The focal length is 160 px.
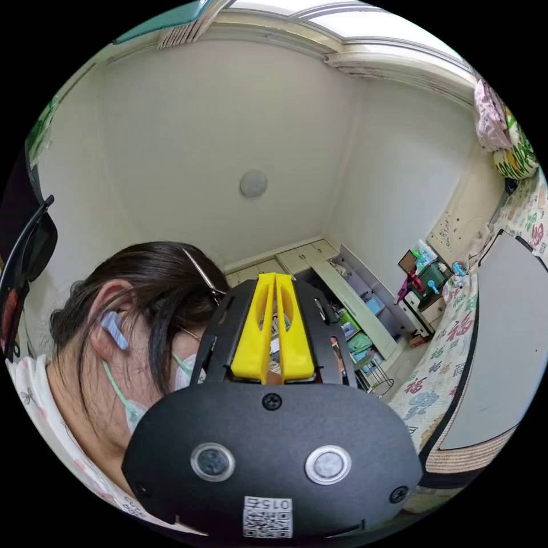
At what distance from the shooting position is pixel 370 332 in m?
4.283
